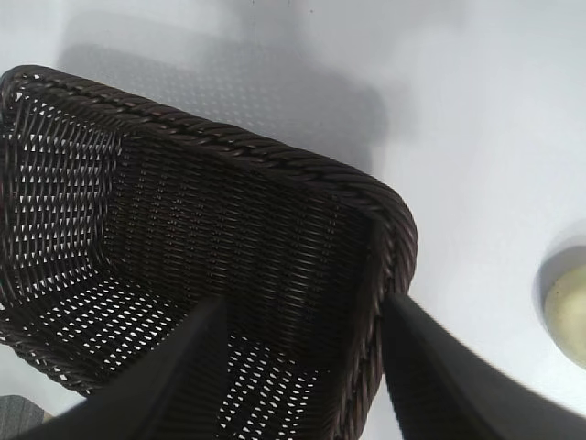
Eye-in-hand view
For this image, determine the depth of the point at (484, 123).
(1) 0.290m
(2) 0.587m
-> 1
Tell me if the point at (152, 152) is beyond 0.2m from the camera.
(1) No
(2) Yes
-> 2
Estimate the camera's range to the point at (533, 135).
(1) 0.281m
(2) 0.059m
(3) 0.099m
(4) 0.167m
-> 1
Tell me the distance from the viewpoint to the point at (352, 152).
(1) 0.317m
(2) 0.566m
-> 1
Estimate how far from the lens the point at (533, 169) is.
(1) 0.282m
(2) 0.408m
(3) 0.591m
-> 1
